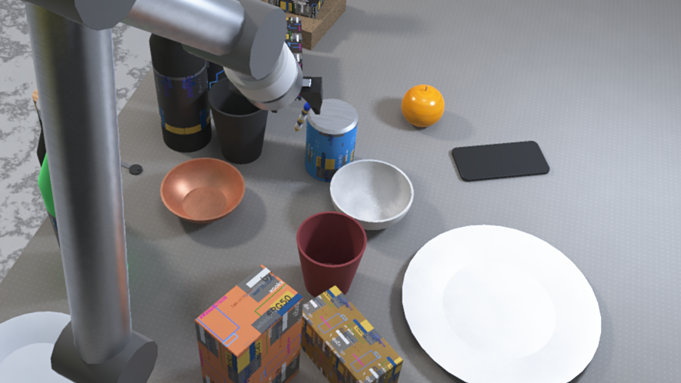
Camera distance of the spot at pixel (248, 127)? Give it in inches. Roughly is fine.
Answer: 43 inches
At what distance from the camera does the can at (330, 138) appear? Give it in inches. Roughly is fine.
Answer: 43 inches
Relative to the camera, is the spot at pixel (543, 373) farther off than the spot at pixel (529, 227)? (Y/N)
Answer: N
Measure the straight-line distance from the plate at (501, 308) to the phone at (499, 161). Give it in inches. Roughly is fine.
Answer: 11 inches
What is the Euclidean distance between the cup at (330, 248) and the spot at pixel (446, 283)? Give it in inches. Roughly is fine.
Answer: 7 inches
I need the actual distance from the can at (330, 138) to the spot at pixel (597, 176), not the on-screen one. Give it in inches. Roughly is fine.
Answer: 17 inches
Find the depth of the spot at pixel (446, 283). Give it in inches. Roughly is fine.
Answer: 41 inches
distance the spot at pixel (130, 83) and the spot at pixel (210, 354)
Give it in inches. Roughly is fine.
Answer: 62 inches
